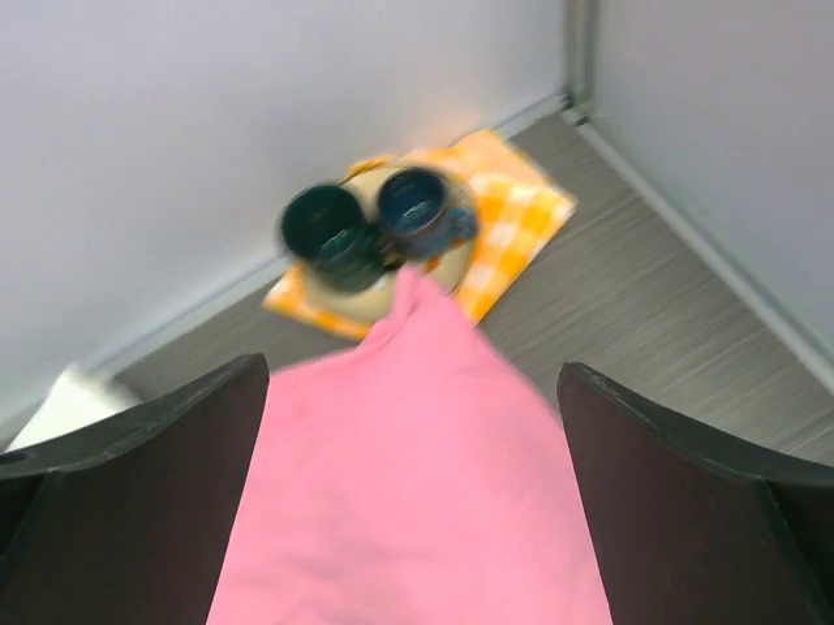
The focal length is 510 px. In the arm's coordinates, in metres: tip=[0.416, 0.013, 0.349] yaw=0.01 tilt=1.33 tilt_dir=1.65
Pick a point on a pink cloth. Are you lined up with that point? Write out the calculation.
Pink cloth: pixel (412, 494)
Where the gripper would land if it went straight down: (523, 493)
Gap right in the image ≈ -0.098 m
Gap up in the image ≈ 0.002 m
Image right, in the arm's axes = (cos(yaw), sin(yaw)) = (cos(0.01), sin(0.01)) = (1.000, 0.010)
Image up, in the arm's axes = (-sin(yaw), cos(yaw)) = (-0.010, 1.000)
Move = gap right × image right + gap up × image up = -0.098 × (1.000, 0.010) + 0.002 × (-0.010, 1.000) = (-0.098, 0.001) m
Target = tip + move = (0.416, 0.013) + (-0.098, 0.001) = (0.318, 0.014) m
Distance to move = √((-0.098)² + 0.001²) = 0.098 m
Lined up (within 0.02 m)? 0.098 ≥ 0.02, so no
